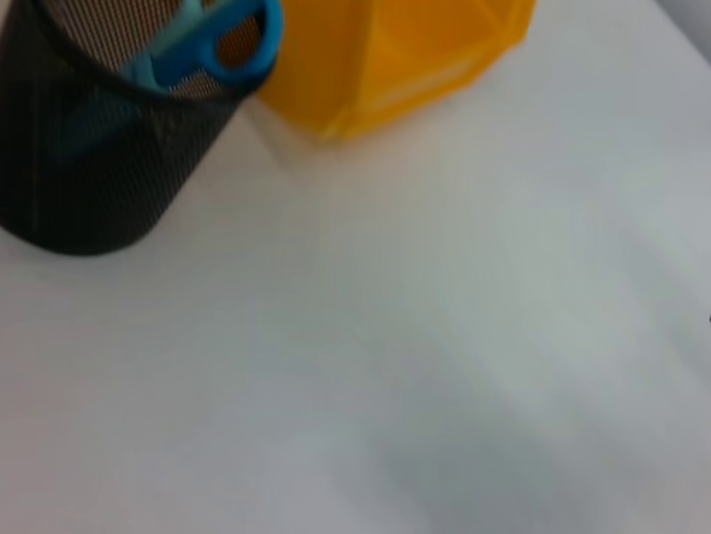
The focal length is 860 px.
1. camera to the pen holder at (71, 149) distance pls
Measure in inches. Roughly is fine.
11 in
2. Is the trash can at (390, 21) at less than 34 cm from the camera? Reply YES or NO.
NO
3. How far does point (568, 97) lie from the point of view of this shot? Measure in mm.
576 mm
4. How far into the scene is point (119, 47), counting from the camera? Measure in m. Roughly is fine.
0.31 m
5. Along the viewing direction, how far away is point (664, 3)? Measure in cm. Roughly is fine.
73 cm
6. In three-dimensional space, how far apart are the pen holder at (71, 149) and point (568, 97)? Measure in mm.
382 mm
